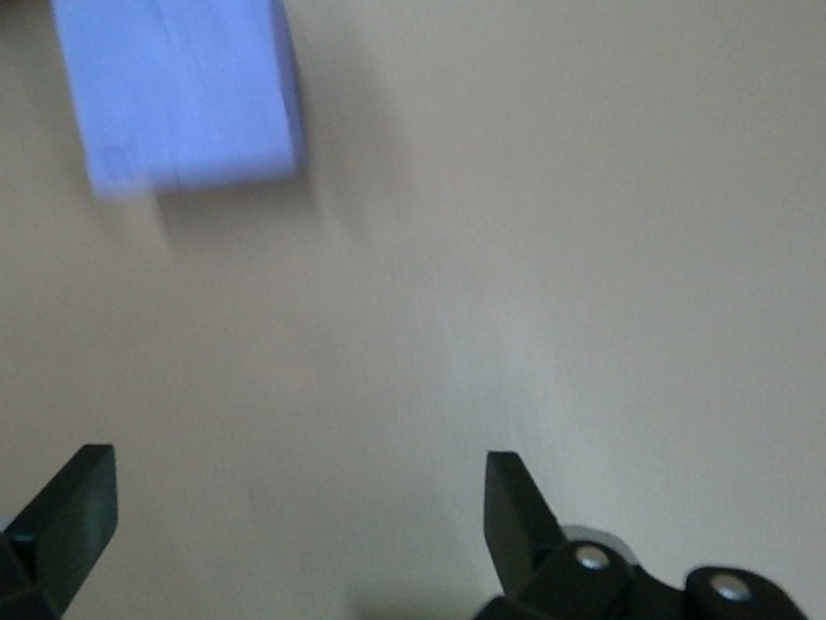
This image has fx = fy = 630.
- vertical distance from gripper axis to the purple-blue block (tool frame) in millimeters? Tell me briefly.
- Approximately 118 millimetres up.
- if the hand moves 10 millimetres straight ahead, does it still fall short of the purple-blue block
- yes
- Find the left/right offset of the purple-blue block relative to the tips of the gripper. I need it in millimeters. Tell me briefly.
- From here, 37 millimetres left.
